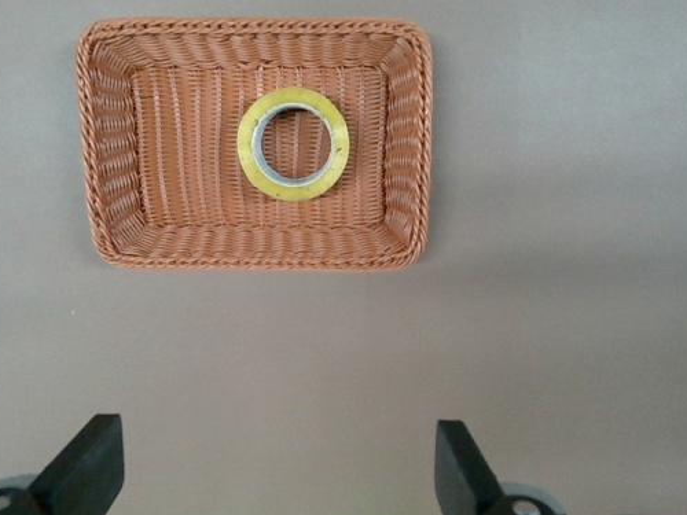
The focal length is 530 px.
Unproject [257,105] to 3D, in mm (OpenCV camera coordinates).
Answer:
(-85, -150, 518)

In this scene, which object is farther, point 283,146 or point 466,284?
point 466,284

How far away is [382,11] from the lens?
558 millimetres

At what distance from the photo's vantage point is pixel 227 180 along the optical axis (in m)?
0.582

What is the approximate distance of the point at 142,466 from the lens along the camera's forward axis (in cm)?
65.2

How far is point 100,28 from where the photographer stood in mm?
492

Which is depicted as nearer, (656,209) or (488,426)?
(656,209)

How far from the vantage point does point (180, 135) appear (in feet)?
1.867

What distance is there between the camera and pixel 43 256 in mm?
592

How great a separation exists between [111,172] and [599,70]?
0.533m

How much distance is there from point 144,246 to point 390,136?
0.289 metres

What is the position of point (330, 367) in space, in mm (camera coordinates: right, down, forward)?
(-16, 131, 638)

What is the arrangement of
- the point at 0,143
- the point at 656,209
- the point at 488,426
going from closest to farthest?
1. the point at 0,143
2. the point at 656,209
3. the point at 488,426

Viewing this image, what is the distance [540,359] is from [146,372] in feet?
1.549

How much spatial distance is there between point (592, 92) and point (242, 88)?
380 mm

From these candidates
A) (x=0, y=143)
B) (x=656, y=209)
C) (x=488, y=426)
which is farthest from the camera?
(x=488, y=426)

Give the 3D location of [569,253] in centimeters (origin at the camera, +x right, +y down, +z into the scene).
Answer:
(25.9, -0.5, 62.6)

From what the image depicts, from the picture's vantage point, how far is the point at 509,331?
25.23 inches

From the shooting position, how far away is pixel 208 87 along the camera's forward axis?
559 mm

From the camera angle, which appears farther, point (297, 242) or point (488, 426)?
point (488, 426)

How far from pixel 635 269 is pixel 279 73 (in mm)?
463

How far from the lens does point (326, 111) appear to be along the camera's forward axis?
51.9cm

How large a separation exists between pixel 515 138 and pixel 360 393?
345mm
